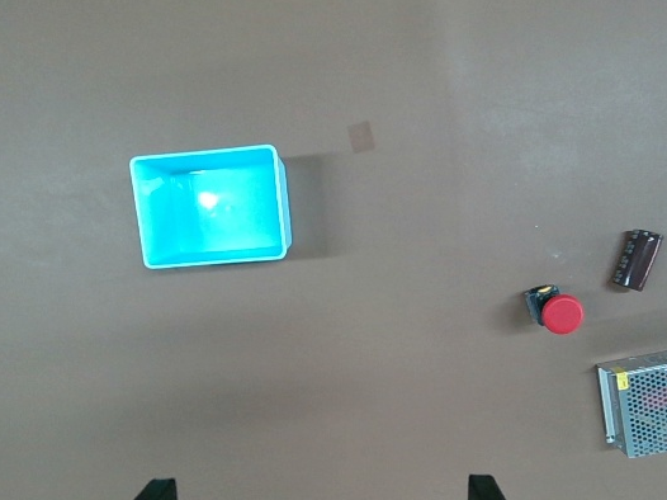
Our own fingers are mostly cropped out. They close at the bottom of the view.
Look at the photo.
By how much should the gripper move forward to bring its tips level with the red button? 30.9 centimeters
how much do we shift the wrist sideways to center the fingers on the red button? 20.7 centimeters to the right
